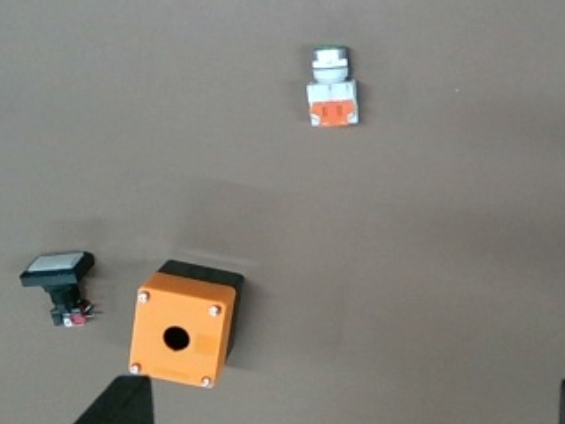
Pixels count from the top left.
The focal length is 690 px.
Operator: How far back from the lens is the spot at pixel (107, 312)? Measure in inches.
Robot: Roughly 26.0 inches.
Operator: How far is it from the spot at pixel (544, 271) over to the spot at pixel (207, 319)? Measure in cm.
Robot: Roughly 28.6 centimetres.
